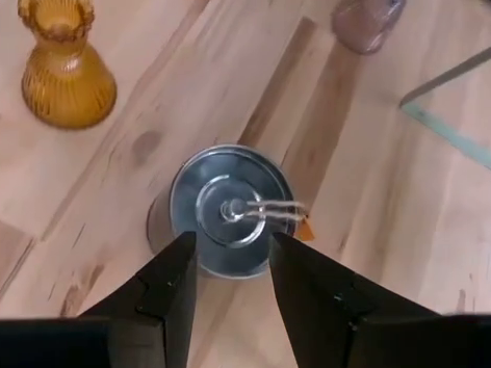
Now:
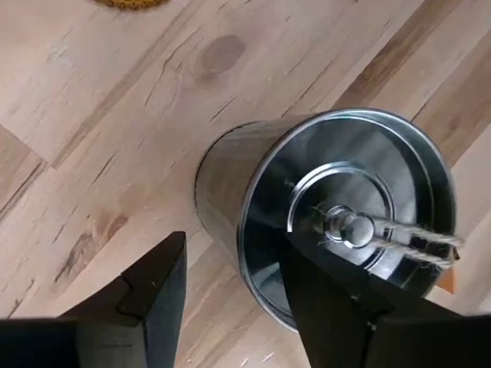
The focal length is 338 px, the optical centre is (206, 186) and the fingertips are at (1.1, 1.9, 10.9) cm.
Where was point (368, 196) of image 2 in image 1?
[243, 191]
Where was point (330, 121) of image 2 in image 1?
[210, 155]
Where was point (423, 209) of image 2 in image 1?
[278, 193]
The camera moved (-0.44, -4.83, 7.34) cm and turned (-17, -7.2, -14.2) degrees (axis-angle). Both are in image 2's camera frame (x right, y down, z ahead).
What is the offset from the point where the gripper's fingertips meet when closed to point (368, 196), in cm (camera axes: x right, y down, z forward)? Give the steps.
Match in image 1: (243, 191)
Lens distortion: small
With the camera's turn undone = (243, 191) rotated by (17, 7.2, 14.2) degrees = (299, 103)
Disparity in y = 103 - 196 = -93 px
Pixels from centre = 103 - 186 = -83 px
Depth = (focal length · move down - pixels from centre · move ahead) / disparity = (338 · (-4.83) - (-83) · 7.34) / (-93) = (-1632.54 - (-609.22)) / (-93) = -1023.32 / (-93) = 11.0 cm
Right of the camera = (x - centre x) · depth / focal length = (368 - 206) · 11.0 / 338 = 5.3 cm
Down from the camera = (y - centre y) · depth / focal length = (196 - 186) · 11.0 / 338 = 0.3 cm
Offset = (right, down, depth) - fingertips = (5.3, 0.3, 11.0) - (1.1, 1.9, 10.9) = (4.2, -1.6, 0.1) cm
Between the fingers? maybe
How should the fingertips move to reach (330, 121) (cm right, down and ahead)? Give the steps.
Match in image 1: (210, 155)
Lens distortion: small
With the camera's turn undone = (210, 155) rotated by (17, 7.2, 14.2) degrees = (276, 56)
Disparity in y = 56 - 121 = -65 px
Pixels from centre = 56 - 186 = -130 px
Depth = (focal length · move down - pixels from centre · move ahead) / disparity = (338 · (-4.83) - (-130) · 7.34) / (-65) = (-1632.54 - (-954.2)) / (-65) = -678.34 / (-65) = 10.4 cm
Right of the camera = (x - centre x) · depth / focal length = (330 - 206) · 10.4 / 338 = 3.8 cm
Down from the camera = (y - centre y) · depth / focal length = (121 - 186) · 10.4 / 338 = -2.0 cm
Offset = (right, down, depth) - fingertips = (3.8, -2.0, 10.4) - (1.1, 1.9, 10.9) = (2.7, -3.9, -0.5) cm
Between the fingers? no
